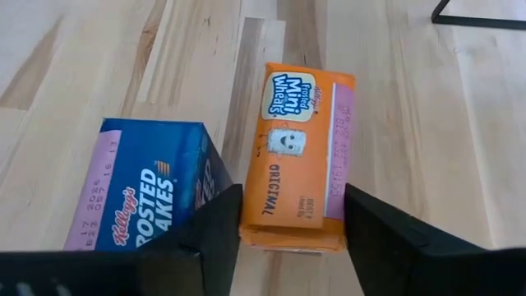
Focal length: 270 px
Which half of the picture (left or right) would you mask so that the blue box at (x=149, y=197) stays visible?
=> right
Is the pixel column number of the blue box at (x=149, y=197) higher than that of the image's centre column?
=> no
